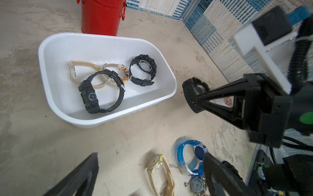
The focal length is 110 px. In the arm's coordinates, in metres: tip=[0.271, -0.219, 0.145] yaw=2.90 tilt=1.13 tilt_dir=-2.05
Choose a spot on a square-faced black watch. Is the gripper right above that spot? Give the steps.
Square-faced black watch: pixel (89, 96)
Where the gripper would land: (119, 167)
Offset right in the picture ~ -0.071 m
Offset up in the picture ~ 0.083 m
Picture right, in the arm's axes = (cos(yaw), sin(yaw)) = (cos(2.90), sin(2.90)) = (-0.971, 0.239)
Picture up, in the arm's axes = (-sin(yaw), cos(yaw)) = (-0.239, -0.971)
Move = offset right * picture right + offset up * picture up = -0.071 * (-0.971, 0.239) + 0.083 * (-0.239, -0.971) = (0.049, -0.098) m
Target = tip + move = (0.271, -0.219) + (0.049, -0.098) = (0.320, -0.317) m
Length of the move = sqrt(0.049**2 + (-0.098)**2) = 0.110 m
Lined up (within 0.02 m)? 0.110 >= 0.02, so no
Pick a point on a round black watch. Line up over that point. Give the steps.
Round black watch: pixel (143, 68)
Where the gripper would land: (119, 167)
Offset right in the picture ~ 0.031 m
Offset up in the picture ~ 0.230 m
Picture right, in the arm's axes = (cos(yaw), sin(yaw)) = (cos(2.90), sin(2.90)) = (-0.971, 0.239)
Picture up, in the arm's axes = (-sin(yaw), cos(yaw)) = (-0.239, -0.971)
Move = offset right * picture right + offset up * picture up = 0.031 * (-0.971, 0.239) + 0.230 * (-0.239, -0.971) = (-0.085, -0.216) m
Target = tip + move = (0.271, -0.219) + (-0.085, -0.216) = (0.186, -0.435) m
Length of the move = sqrt((-0.085)**2 + (-0.216)**2) = 0.232 m
Lined up to begin with (within 0.02 m)? 0.232 >= 0.02, so no
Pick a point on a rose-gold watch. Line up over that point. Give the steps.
Rose-gold watch: pixel (122, 73)
Where the gripper would land: (119, 167)
Offset right in the picture ~ -0.025 m, after correcting for the viewing angle (in raw pixels, the point is right of the landing spot)
Offset up in the picture ~ 0.190 m
Picture right, in the arm's axes = (cos(yaw), sin(yaw)) = (cos(2.90), sin(2.90)) = (-0.971, 0.239)
Picture up, in the arm's axes = (-sin(yaw), cos(yaw)) = (-0.239, -0.971)
Move = offset right * picture right + offset up * picture up = -0.025 * (-0.971, 0.239) + 0.190 * (-0.239, -0.971) = (-0.021, -0.190) m
Target = tip + move = (0.271, -0.219) + (-0.021, -0.190) = (0.250, -0.409) m
Length of the move = sqrt((-0.021)**2 + (-0.190)**2) = 0.191 m
Lined up to begin with (within 0.02 m)? 0.191 >= 0.02, so no
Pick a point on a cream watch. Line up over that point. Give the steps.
Cream watch: pixel (72, 71)
Where the gripper would land: (119, 167)
Offset right in the picture ~ -0.116 m
Offset up in the picture ~ 0.139 m
Picture right, in the arm's axes = (cos(yaw), sin(yaw)) = (cos(2.90), sin(2.90)) = (-0.971, 0.239)
Picture up, in the arm's axes = (-sin(yaw), cos(yaw)) = (-0.239, -0.971)
Move = offset right * picture right + offset up * picture up = -0.116 * (-0.971, 0.239) + 0.139 * (-0.239, -0.971) = (0.079, -0.163) m
Target = tip + move = (0.271, -0.219) + (0.079, -0.163) = (0.350, -0.382) m
Length of the move = sqrt(0.079**2 + (-0.163)**2) = 0.181 m
Lined up to begin with (within 0.02 m)? 0.181 >= 0.02, so no
